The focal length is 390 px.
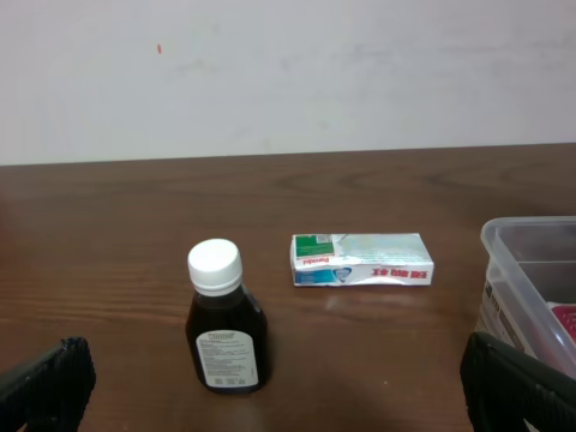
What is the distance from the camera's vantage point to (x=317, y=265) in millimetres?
337

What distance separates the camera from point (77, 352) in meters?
0.087

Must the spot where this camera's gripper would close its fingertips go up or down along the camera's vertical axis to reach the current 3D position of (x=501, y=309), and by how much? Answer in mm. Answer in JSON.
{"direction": "down", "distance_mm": 21}

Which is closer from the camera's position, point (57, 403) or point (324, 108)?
point (57, 403)

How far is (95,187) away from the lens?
0.543m

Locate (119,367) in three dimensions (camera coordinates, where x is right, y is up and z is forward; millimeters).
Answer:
(-128, -115, 287)

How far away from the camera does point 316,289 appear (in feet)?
1.152

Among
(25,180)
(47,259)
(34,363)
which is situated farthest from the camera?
(25,180)

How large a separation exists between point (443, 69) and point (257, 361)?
46.5cm

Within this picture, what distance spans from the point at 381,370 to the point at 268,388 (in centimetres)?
8.1

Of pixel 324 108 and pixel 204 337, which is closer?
pixel 204 337

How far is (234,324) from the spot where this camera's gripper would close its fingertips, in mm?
142

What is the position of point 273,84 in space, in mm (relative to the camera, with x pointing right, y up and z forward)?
(-22, 185, 548)

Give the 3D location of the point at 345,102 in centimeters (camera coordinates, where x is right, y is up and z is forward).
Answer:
(8.0, 16.1, 55.9)

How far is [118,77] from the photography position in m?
0.547

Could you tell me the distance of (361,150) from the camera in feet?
1.971

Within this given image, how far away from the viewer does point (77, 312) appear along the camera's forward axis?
33.7 cm

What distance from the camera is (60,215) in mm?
483

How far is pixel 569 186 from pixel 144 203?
1.725ft

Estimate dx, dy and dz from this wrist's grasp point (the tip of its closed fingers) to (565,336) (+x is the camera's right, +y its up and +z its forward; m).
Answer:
(0.125, -0.018, 0.076)

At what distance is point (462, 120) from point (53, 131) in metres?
0.622

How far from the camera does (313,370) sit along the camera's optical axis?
0.281m

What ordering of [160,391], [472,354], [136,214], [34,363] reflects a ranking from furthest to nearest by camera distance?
[136,214] → [160,391] → [472,354] → [34,363]

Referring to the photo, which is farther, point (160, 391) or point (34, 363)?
point (160, 391)

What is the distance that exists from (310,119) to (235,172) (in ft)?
0.440

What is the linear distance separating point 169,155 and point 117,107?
104 mm

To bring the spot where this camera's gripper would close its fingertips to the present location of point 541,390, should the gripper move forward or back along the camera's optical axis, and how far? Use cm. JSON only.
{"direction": "back", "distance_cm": 2.5}
